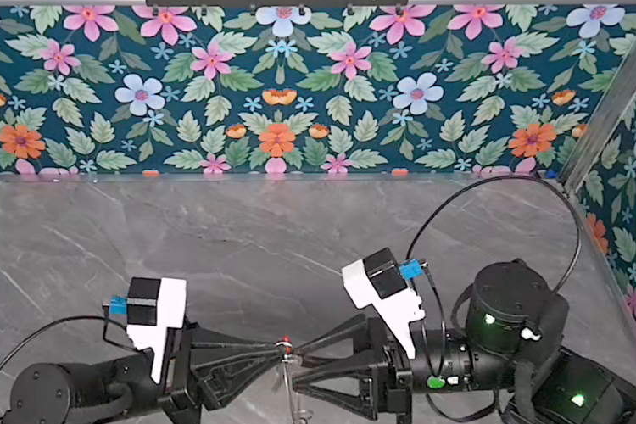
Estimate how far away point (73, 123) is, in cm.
116.6
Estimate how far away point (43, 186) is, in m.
1.237
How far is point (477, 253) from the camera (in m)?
1.127
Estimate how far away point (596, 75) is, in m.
1.090
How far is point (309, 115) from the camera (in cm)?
115.8
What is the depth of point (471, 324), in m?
0.518
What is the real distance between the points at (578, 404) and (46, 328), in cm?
42.0
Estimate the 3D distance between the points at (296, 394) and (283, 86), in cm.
53.8
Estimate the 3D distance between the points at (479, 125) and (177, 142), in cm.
57.7
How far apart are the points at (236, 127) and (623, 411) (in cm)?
83.1
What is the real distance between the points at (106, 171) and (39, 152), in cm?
13.4
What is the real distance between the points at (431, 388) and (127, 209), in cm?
77.6
